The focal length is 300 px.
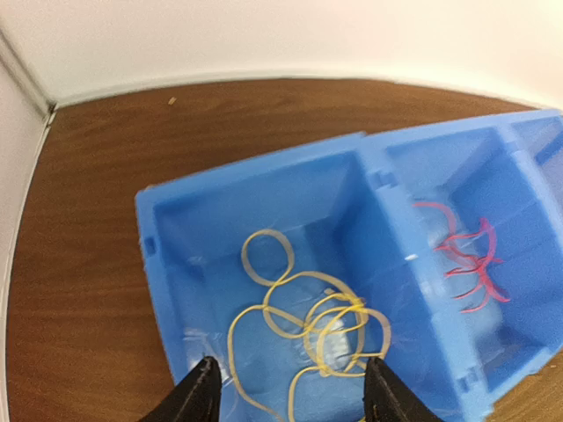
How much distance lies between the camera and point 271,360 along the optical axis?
23.2 cm

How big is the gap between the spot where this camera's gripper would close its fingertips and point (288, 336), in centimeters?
15.5

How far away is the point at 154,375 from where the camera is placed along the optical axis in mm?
223

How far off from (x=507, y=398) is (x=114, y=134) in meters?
0.56

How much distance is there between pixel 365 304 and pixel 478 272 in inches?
5.64

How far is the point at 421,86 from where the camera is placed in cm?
38.7

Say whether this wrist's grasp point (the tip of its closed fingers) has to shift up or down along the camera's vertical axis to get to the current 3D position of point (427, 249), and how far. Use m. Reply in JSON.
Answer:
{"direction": "up", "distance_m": 0.036}

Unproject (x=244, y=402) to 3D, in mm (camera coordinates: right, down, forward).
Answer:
(-38, 153, 216)

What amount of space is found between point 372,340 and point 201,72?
0.40 metres

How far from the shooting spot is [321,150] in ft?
0.60

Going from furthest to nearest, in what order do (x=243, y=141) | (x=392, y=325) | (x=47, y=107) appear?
(x=47, y=107), (x=243, y=141), (x=392, y=325)

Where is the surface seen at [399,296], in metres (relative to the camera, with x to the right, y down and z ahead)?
(0.073, 0.051, 0.182)

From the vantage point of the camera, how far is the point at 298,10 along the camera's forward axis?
12.10 inches

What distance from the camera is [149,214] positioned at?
0.16 metres

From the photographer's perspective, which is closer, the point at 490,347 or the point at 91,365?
the point at 91,365

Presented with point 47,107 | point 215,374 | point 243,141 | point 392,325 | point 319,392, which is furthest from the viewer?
point 47,107

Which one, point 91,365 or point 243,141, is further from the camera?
point 243,141

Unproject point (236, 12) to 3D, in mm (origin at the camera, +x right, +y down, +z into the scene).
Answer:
(-65, -256, 302)

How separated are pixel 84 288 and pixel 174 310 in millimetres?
182

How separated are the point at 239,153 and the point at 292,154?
149mm

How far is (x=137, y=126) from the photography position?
0.33 m

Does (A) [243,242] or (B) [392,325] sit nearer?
(B) [392,325]

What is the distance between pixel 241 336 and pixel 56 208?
0.867ft

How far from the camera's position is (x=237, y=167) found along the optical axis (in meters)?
0.18

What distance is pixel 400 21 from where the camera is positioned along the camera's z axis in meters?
0.32

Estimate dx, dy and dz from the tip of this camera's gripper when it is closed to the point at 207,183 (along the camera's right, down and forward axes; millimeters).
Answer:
(-50, -75, 80)

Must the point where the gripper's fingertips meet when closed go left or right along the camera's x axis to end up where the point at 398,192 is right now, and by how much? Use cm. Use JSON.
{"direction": "right", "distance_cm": 6.7}
